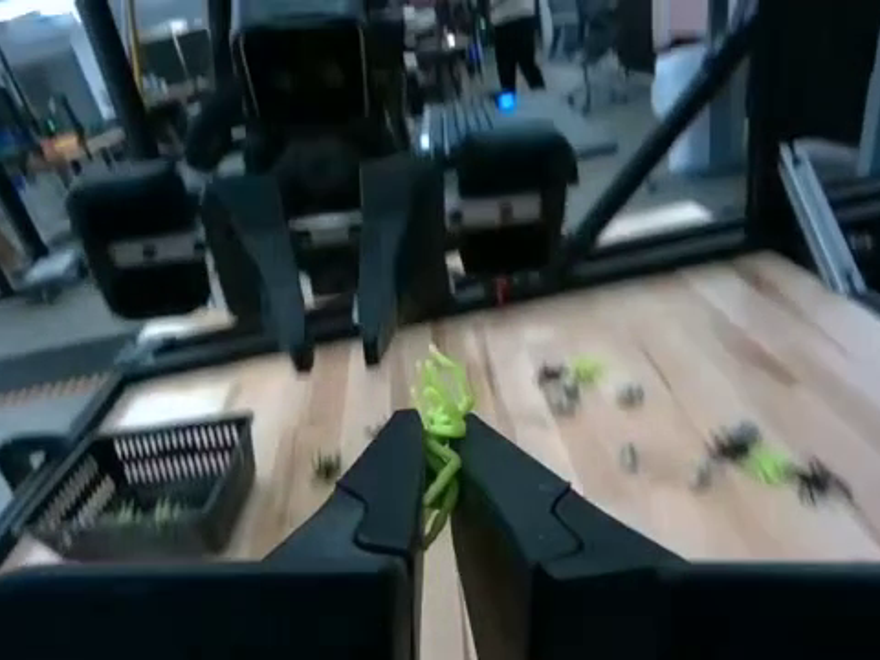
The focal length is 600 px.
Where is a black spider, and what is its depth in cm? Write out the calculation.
Position in the image: (820, 484)
Opposite edges: (797, 483), (842, 479)
Span in the image = sqrt((842 - 797)^2 + (483 - 479)^2) = 45 px
True span ≈ 2.6 cm
Distance = focal length * true span / span in the image = 600 * 2.6 / 45 = 34.7 cm
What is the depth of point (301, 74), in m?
0.21
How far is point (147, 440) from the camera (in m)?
0.50
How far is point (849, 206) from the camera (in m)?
0.60
